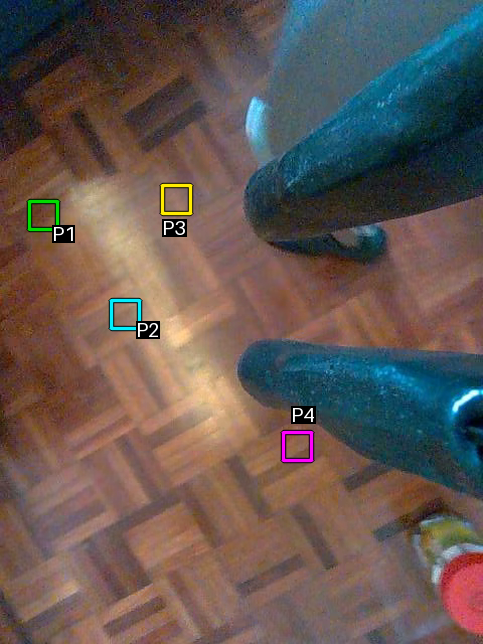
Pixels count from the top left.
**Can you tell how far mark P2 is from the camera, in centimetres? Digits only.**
65.7

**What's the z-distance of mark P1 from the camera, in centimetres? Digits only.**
65.2

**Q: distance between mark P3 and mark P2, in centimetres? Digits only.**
20.1

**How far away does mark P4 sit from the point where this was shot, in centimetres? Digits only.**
66.0

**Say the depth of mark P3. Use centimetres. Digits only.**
64.1

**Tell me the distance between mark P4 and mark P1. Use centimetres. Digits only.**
55.7

